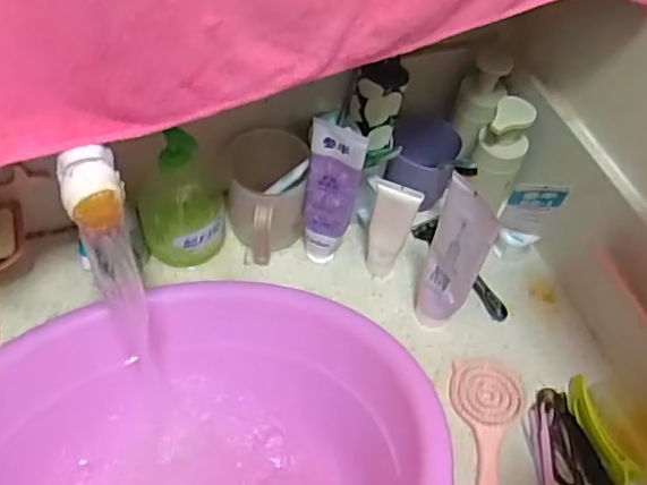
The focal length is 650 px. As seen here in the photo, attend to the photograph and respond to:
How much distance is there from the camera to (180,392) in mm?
651

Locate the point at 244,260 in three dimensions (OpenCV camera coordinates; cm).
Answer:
(-8.5, 1.9, 69.6)

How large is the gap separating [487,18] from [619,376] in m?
0.38

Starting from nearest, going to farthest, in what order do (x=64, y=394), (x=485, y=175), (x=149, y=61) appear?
(x=149, y=61), (x=64, y=394), (x=485, y=175)

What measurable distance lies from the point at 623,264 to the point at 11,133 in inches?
20.90

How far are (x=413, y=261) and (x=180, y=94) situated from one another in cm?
35.7

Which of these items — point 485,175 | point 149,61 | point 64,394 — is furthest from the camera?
point 485,175

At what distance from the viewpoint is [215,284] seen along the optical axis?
648 millimetres

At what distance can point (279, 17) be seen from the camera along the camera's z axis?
41.9 cm

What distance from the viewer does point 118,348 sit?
2.090ft

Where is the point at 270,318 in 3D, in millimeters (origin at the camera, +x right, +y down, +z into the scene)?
(-54, 77, 652)

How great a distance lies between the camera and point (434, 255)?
616 millimetres

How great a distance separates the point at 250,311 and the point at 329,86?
250 millimetres

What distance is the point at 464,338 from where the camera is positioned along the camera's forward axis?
664 mm

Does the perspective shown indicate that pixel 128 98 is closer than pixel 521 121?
Yes

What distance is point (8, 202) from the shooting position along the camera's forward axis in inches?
24.21

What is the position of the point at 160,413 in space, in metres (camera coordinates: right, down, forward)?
(-0.162, 0.170, 0.644)

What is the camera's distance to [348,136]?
57.1 centimetres

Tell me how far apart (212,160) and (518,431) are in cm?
39.7

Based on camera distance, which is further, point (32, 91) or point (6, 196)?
point (6, 196)

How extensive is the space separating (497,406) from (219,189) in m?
0.35

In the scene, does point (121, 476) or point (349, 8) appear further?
point (121, 476)

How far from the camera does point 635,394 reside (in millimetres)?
625
